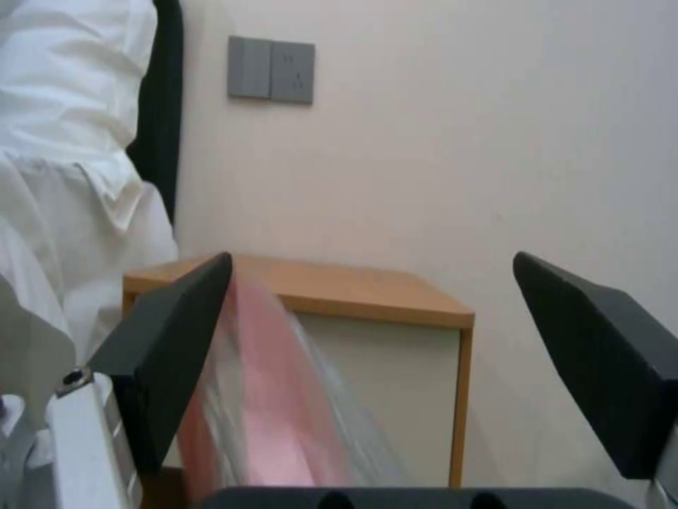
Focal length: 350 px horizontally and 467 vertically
Distance of pixel (650, 35) from the lens?
27.5 inches

Depth to pixel (558, 459), please.
29.1 inches

Check whether the distance from the camera to pixel (592, 97) exceeds 10 inches.
yes

What depth would a depth sensor at the camera report for pixel (491, 51)?
27.6 inches

